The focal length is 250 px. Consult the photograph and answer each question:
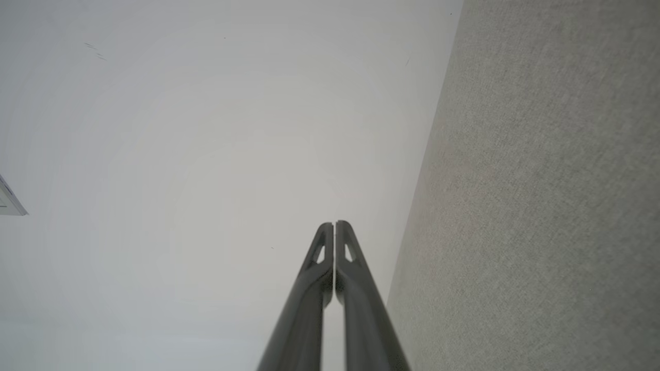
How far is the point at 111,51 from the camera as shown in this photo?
462mm

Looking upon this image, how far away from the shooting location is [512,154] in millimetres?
193

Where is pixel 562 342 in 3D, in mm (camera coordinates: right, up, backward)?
(144, -98, -147)

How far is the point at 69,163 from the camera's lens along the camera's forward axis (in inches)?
20.85

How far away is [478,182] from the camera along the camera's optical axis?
0.237 meters

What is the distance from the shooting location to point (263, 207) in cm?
57.2

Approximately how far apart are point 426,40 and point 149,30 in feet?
1.703

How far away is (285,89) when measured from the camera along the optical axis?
0.497 metres

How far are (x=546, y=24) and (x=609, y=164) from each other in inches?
4.10

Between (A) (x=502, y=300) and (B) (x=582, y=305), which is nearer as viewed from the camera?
(B) (x=582, y=305)

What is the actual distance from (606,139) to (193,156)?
1.939 ft

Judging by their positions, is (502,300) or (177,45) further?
(177,45)

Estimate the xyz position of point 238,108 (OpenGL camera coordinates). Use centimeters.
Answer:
(-17.9, 15.0, -50.4)

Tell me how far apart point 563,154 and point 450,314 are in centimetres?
21.5

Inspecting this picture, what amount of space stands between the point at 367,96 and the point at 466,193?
315mm

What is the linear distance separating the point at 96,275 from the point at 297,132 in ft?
2.086

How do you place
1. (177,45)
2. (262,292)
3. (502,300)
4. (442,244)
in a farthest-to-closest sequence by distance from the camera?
(262,292), (177,45), (442,244), (502,300)

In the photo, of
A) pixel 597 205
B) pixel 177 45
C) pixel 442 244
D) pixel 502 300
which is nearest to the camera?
pixel 597 205

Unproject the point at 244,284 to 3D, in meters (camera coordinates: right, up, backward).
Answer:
(-0.213, -0.255, -0.639)

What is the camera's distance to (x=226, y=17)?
457 mm

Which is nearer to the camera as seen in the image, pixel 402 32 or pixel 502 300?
pixel 502 300

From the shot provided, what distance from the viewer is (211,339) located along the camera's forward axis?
0.693 m

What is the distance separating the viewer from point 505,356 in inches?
7.66
